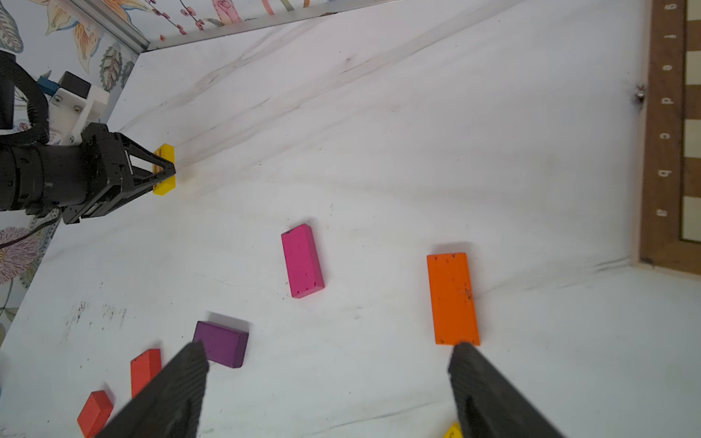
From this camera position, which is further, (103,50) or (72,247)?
(103,50)

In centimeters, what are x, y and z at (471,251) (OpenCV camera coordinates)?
(9.5, 2.2, 26.4)

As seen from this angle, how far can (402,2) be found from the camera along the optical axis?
36.2cm

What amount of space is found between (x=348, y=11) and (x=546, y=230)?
33.3 cm

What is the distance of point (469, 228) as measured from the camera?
0.269 meters

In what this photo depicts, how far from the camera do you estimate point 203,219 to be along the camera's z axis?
0.385 metres

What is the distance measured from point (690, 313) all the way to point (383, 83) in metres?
0.285

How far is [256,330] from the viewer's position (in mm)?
317

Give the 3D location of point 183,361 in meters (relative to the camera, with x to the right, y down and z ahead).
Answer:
(-0.046, 0.036, 0.085)

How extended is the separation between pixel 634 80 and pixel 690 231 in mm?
116

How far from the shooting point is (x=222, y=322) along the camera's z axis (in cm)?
33.5

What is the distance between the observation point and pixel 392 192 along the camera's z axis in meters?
0.302

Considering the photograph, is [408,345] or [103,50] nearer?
[408,345]

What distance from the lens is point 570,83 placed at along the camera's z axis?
0.269 m

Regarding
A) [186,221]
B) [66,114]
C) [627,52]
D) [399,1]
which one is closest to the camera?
[627,52]

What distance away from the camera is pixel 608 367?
22.0 cm

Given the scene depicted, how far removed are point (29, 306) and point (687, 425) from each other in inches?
29.74
